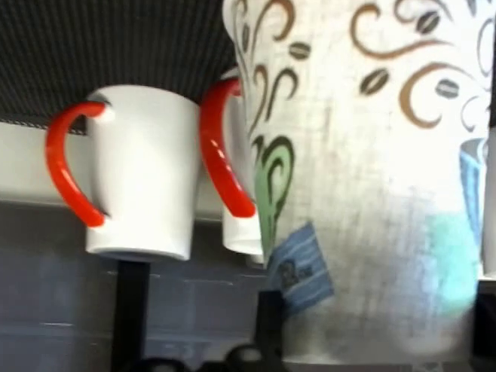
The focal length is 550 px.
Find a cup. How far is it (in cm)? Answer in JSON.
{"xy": [381, 188], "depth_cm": 14.2}
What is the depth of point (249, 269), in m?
0.50
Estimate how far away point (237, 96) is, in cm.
33.4
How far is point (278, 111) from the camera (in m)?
0.15
